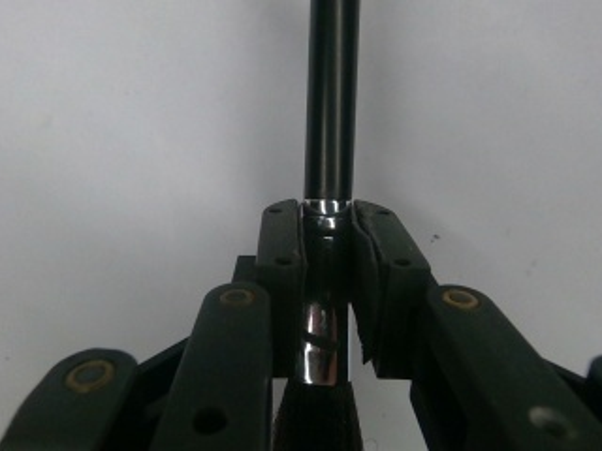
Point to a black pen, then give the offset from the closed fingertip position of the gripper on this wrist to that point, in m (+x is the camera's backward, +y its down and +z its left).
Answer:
(332, 104), offset (0.031, -0.031, 0.000)

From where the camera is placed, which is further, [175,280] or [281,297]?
[175,280]

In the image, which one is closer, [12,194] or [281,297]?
[281,297]

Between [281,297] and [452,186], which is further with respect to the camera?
[452,186]

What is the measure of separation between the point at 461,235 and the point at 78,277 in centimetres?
12.7

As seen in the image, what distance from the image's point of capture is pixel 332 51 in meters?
0.081

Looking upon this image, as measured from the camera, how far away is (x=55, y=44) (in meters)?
0.127

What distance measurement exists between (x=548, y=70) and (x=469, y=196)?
4.7 cm

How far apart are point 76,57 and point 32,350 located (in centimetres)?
9.8

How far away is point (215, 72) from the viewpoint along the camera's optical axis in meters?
0.129

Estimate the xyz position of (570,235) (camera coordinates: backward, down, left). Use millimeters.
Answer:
(-136, 3, -89)

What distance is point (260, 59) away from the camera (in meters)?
0.128

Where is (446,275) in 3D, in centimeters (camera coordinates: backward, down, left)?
(-13.6, 1.6, -4.8)

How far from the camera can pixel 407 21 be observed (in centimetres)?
12.9

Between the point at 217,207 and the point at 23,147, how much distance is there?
0.065m

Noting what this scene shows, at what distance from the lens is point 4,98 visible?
12.8cm

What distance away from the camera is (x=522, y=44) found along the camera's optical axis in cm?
13.0

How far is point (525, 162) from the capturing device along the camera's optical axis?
133 mm
